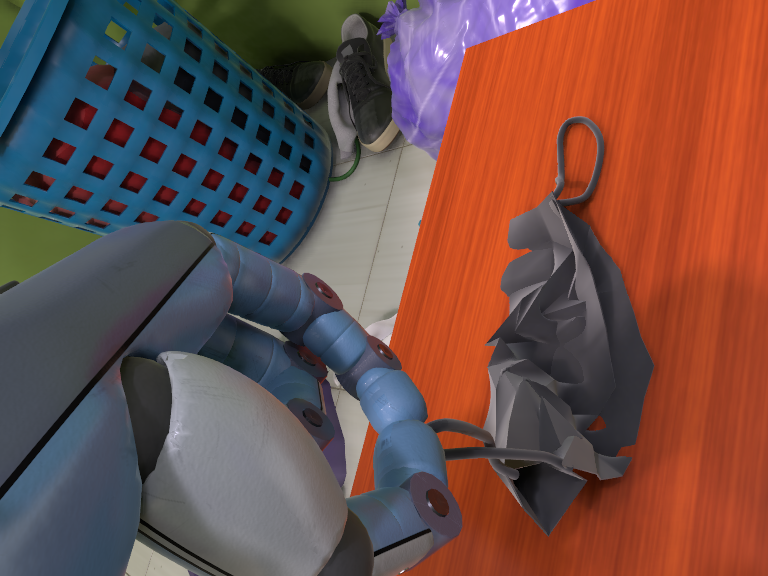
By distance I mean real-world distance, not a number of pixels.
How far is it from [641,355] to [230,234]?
87.4 cm

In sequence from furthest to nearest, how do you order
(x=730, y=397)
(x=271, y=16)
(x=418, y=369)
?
(x=271, y=16) → (x=418, y=369) → (x=730, y=397)

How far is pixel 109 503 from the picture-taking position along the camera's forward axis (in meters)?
0.07

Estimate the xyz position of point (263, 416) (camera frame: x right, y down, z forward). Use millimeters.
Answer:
(-16, 18, 83)

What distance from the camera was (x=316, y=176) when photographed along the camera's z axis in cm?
107.0

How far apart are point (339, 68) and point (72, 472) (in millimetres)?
1091

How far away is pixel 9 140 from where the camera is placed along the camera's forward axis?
2.537 feet

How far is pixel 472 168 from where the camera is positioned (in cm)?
32.9

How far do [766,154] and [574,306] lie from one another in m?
0.09

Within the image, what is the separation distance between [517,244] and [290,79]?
1.08 m

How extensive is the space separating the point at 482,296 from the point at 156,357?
0.22 m

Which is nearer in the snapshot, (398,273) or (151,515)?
(151,515)

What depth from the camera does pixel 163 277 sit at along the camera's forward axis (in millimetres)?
96

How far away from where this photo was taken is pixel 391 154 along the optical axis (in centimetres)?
100.1

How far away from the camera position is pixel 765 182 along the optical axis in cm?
21.8

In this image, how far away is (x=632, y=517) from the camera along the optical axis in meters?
0.21

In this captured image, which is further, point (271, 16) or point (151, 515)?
point (271, 16)

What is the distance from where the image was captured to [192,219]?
0.97m

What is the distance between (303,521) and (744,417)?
0.17m

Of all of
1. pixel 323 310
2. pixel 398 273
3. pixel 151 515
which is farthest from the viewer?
pixel 398 273

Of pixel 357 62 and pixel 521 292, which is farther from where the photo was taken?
pixel 357 62

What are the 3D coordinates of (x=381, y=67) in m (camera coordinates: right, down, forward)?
(-0.004, -0.381, 1.050)

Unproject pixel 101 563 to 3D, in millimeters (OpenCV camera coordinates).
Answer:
(-30, 29, 64)
